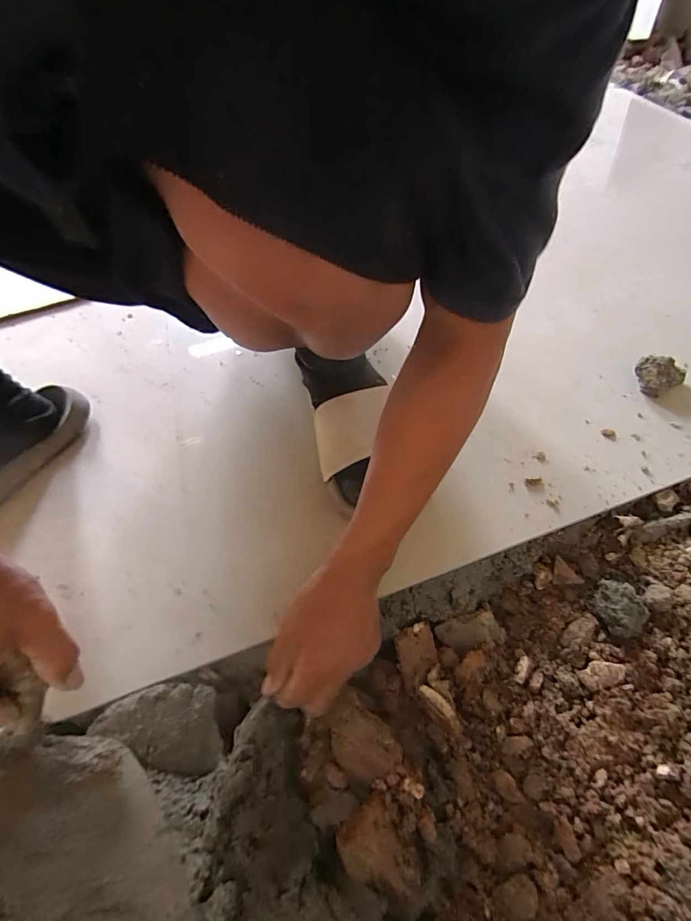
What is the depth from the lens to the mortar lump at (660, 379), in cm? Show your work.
Opposite edges: (634, 374), (686, 374)
Actual span across the line of sight ≈ 6.5 cm
Span in the image = 686 − 634 = 52 px
Focal length ≈ 420 px
Depth = focal length × actual span ÷ span in the image = 420 × 6.5 ÷ 52 = 52.5 cm
